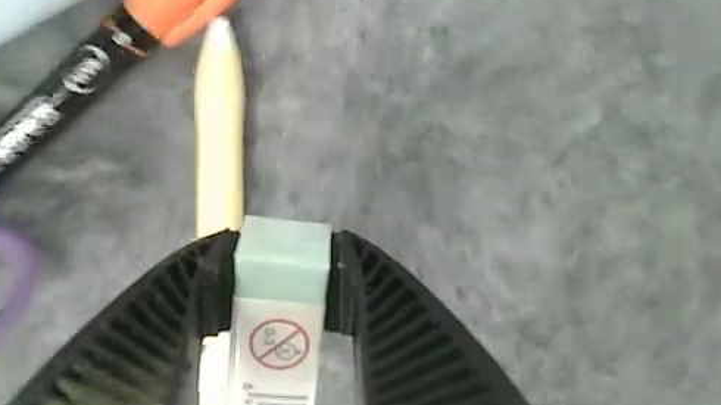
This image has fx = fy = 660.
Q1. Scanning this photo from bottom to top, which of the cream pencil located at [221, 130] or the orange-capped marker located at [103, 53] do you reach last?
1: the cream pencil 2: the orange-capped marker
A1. 2: the orange-capped marker

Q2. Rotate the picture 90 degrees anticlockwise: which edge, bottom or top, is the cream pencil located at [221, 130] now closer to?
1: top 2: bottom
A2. 2: bottom

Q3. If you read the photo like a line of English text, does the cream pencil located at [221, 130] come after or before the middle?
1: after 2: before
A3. 2: before

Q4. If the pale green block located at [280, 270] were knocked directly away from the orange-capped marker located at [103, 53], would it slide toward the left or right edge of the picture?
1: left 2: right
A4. 2: right

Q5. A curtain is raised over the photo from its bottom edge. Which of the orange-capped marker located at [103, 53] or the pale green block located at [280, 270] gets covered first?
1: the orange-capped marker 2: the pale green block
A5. 2: the pale green block

